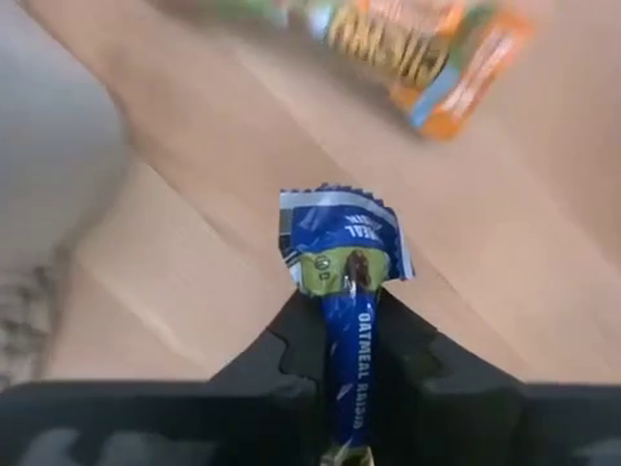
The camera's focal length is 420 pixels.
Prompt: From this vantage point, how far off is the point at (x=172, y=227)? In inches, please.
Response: 5.8

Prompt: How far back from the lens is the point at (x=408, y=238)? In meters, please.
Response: 0.147

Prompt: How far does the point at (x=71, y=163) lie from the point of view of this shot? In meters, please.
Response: 0.139

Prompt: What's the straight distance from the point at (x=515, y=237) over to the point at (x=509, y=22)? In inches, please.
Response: 2.7

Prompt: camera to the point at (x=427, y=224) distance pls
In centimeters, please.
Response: 14.6

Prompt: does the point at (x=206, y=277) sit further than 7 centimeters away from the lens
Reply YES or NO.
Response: YES

